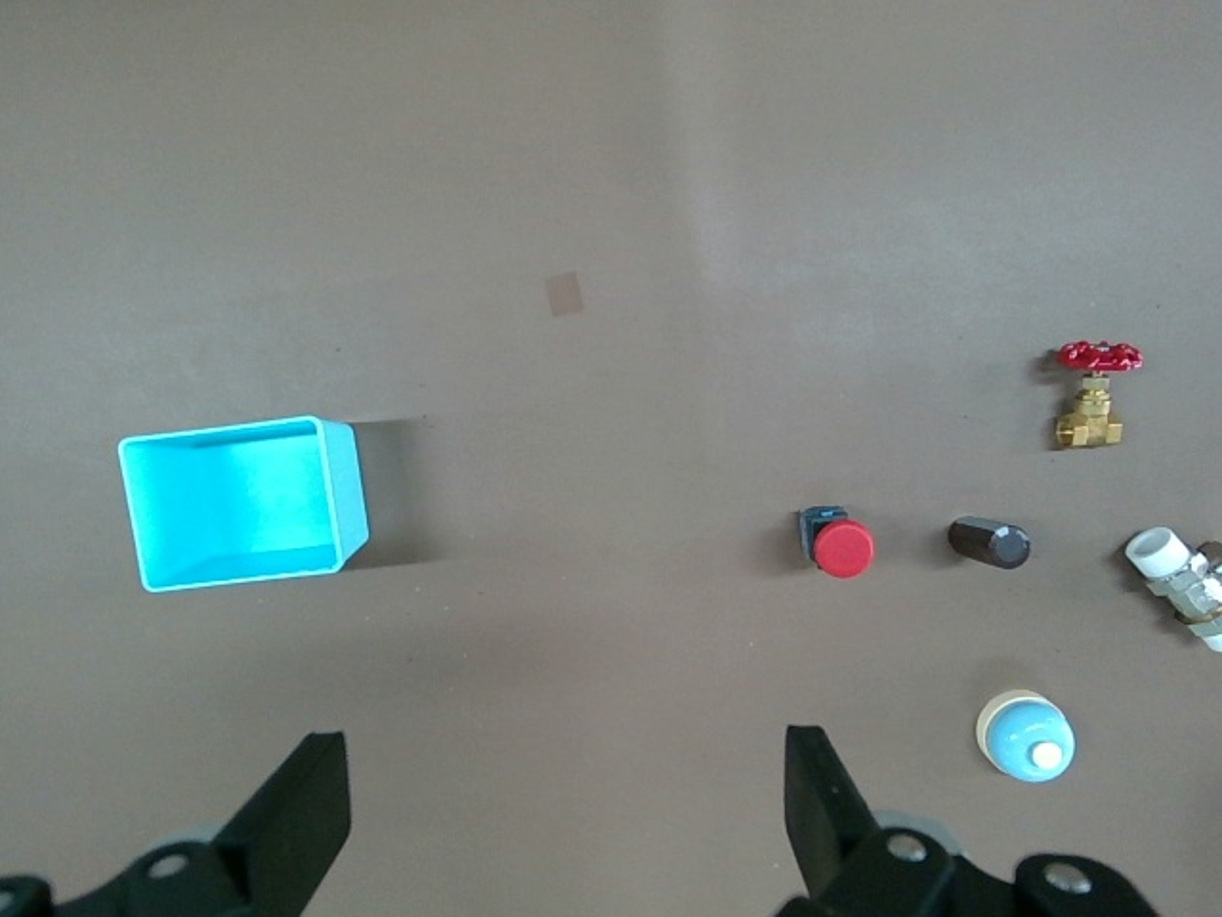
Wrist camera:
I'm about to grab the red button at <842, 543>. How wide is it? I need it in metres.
approximately 0.04 m
